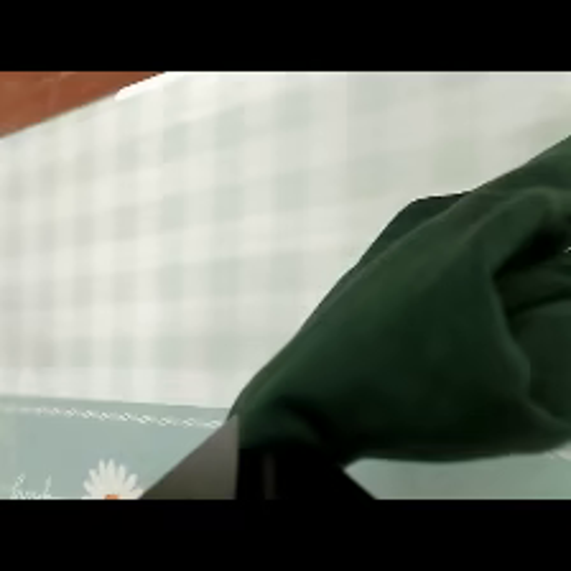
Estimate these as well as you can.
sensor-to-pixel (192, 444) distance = 64.0 centimeters
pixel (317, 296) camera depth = 54.8 centimeters
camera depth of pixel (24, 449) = 83.3 centimeters
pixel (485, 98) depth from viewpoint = 46.2 centimeters
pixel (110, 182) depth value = 71.6 centimeters
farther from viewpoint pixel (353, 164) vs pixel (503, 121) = Pixel (353, 164)
